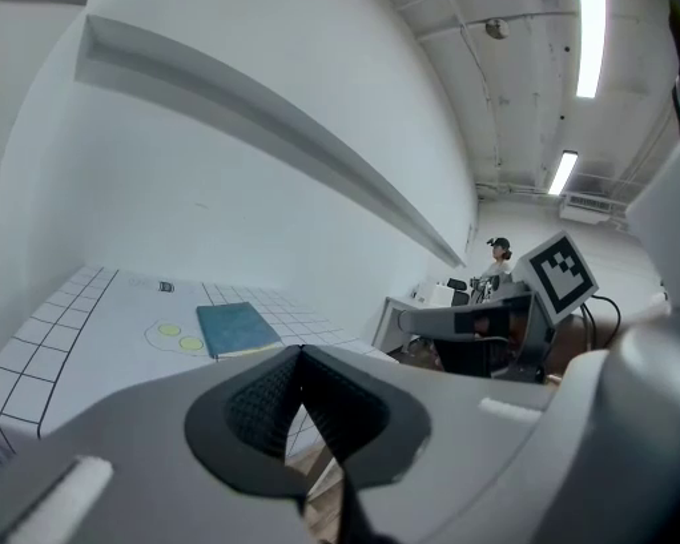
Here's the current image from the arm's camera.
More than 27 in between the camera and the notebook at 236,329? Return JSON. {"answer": false}
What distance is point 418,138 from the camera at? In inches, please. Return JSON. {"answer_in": 50}
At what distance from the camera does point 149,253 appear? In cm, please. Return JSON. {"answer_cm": 47}
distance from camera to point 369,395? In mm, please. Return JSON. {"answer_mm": 69}
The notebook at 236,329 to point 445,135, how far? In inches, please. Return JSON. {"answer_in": 95}
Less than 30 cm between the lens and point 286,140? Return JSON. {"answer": false}
